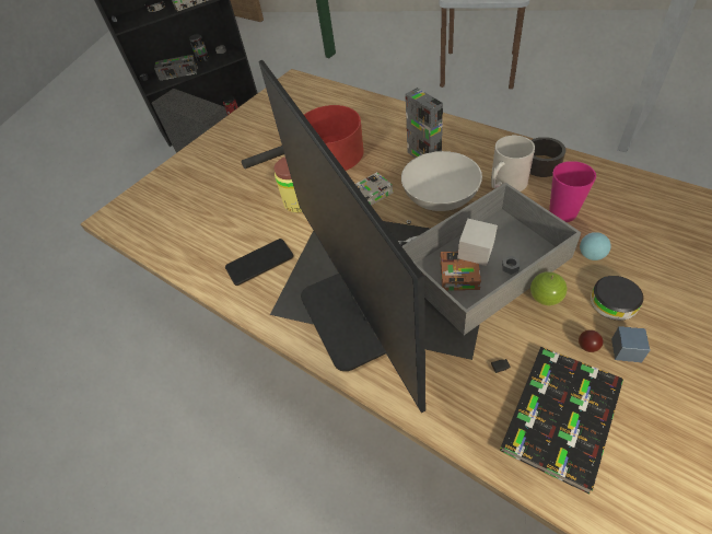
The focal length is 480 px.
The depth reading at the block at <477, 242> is 93.9cm.
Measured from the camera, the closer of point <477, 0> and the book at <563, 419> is the book at <563, 419>.
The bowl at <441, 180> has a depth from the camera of 119.1cm.
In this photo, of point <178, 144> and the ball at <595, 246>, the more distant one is point <178, 144>.
